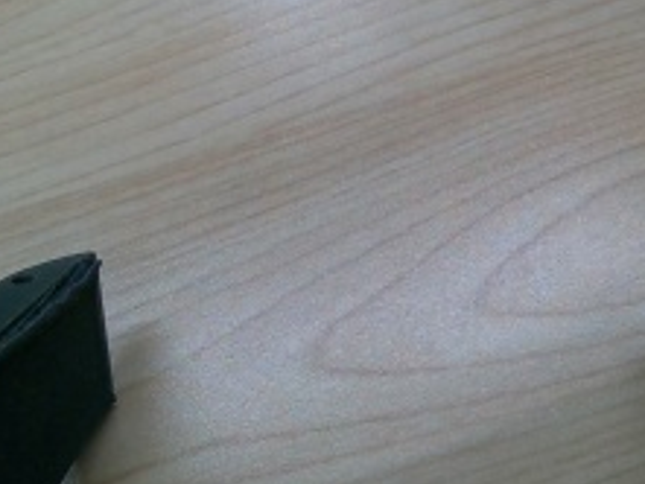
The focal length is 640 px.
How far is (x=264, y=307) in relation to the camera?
104mm

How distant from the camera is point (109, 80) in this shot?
0.127 metres

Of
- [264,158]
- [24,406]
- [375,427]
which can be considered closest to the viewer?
[24,406]

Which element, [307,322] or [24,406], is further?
[307,322]

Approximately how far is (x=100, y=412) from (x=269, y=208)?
0.043m

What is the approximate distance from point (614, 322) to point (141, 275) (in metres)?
0.078

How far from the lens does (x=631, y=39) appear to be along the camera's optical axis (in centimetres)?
12.8

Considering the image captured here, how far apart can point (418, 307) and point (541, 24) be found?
6.9 cm

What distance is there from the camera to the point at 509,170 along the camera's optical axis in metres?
0.114

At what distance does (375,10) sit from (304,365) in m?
0.077

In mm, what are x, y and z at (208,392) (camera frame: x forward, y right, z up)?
(98, -17, -23)

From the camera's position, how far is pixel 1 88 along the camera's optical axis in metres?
0.126

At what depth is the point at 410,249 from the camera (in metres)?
0.108

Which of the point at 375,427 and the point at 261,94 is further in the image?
the point at 261,94

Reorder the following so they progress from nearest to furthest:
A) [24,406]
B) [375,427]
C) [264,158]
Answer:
1. [24,406]
2. [375,427]
3. [264,158]

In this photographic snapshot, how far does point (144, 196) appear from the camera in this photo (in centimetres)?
11.4

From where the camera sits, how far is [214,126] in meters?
0.121

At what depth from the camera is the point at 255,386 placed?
0.323 feet

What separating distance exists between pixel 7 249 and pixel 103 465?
0.042 m

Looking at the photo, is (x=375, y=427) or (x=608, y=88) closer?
(x=375, y=427)

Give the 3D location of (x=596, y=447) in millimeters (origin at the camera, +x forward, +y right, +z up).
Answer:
(92, 41, -31)

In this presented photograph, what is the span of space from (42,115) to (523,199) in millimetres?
92

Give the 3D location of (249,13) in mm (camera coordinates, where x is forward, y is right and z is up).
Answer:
(134, -15, 48)
